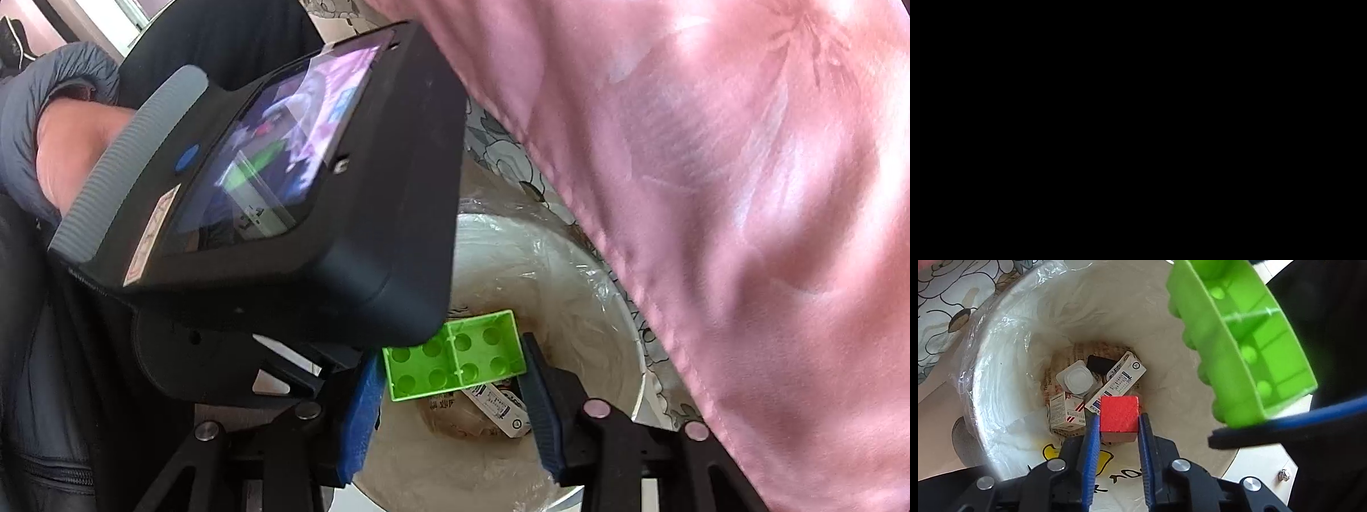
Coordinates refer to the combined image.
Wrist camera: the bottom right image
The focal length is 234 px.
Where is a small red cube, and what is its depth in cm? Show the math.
Position in the image: (1119, 415)
Edges: (1100, 420), (1138, 420)
Apparent size = 1138 - 1100 = 38 px
Actual size ≈ 2.0 cm
Depth = focal length × actual size / apparent size = 234 × 2.0 / 38 = 12.3 cm
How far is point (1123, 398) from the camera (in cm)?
12.5
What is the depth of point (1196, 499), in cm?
6.1
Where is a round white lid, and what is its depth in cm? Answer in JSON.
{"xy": [1077, 379], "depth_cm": 39.7}
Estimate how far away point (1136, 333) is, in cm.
36.2
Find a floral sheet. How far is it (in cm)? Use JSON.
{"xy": [928, 293], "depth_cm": 10.3}
